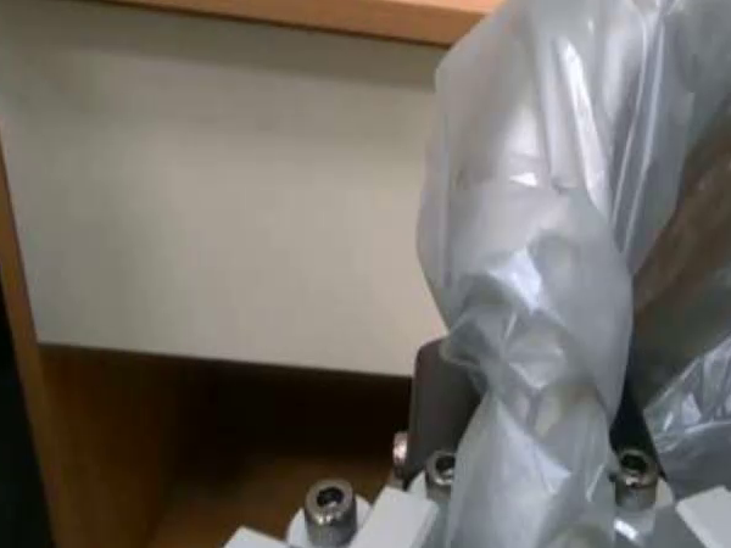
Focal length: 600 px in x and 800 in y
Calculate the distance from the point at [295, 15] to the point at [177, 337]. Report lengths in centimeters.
I get 16.1 cm.

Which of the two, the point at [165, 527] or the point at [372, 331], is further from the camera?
The point at [165, 527] is deeper.

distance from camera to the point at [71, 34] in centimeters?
30.7 cm or so.

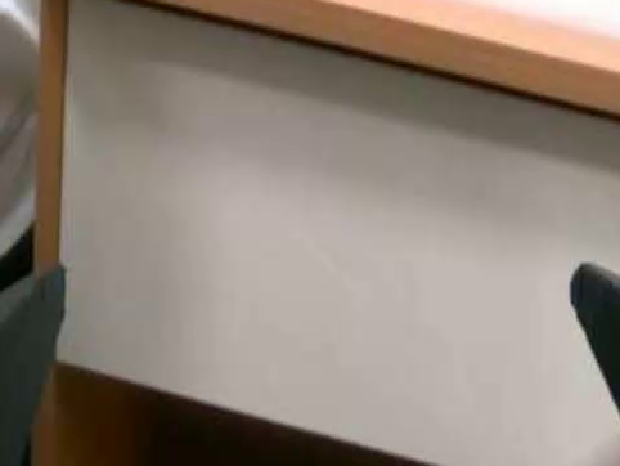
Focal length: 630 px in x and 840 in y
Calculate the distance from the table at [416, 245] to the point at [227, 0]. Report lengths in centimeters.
I get 11.7 cm.

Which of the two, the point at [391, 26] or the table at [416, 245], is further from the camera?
The table at [416, 245] is deeper.

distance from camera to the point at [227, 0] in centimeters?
25.8 cm or so.

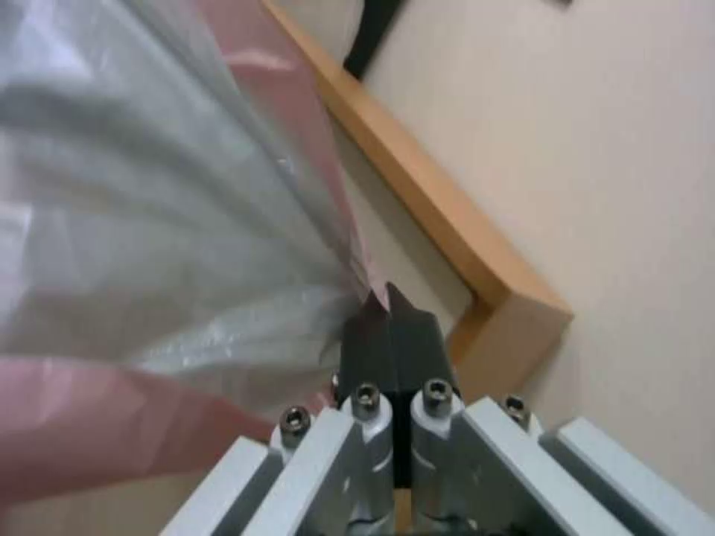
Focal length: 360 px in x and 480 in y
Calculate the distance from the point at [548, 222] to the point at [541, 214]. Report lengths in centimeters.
I get 1.2 cm.

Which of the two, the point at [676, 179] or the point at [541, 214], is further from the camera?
The point at [541, 214] is deeper.

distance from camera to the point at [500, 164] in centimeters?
54.4 cm or so.

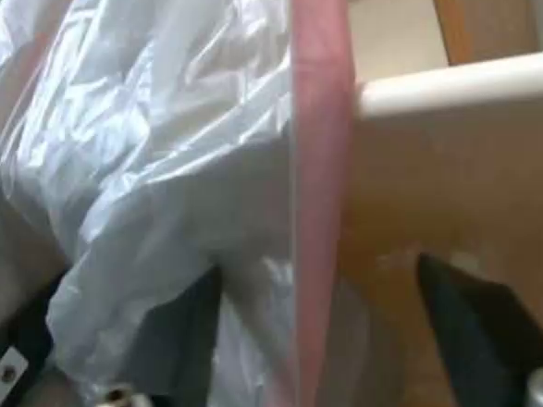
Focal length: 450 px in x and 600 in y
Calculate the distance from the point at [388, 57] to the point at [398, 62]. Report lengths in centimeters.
I get 0.7 cm.

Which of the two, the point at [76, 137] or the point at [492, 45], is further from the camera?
The point at [492, 45] is deeper.

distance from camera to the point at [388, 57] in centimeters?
30.9 cm or so.

